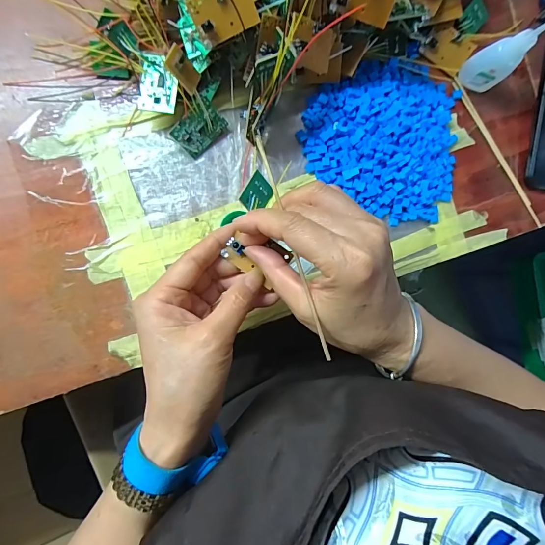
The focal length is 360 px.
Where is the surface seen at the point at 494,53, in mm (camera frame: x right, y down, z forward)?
(196, -193, 318)

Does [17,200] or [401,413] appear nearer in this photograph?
[401,413]

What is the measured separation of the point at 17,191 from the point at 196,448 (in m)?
0.254

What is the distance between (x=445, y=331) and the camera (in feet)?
0.834

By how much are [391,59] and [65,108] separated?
294 millimetres

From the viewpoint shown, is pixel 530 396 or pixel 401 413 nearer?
pixel 401 413

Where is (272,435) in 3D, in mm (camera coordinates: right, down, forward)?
(0, 105, 232)

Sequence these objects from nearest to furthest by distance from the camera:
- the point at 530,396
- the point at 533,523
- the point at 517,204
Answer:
the point at 533,523 → the point at 530,396 → the point at 517,204

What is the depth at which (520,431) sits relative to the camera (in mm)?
186

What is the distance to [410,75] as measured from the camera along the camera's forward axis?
0.340 meters

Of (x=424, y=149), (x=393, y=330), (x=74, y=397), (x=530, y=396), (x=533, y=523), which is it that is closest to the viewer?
(x=533, y=523)

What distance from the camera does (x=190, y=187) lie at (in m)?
0.317

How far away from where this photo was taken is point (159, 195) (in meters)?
0.313

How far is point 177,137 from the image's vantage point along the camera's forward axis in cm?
30.4

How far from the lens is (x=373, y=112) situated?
316 mm

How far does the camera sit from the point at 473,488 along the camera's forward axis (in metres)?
0.173

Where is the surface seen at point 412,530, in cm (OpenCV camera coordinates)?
(6.5, 12.0, 16.9)

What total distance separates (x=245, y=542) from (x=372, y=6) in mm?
347

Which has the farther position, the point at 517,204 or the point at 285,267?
the point at 517,204

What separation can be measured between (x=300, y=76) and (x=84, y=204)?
0.221 metres

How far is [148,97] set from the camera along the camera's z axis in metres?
0.293

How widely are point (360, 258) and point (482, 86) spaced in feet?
0.929

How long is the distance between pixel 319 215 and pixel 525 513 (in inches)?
6.94
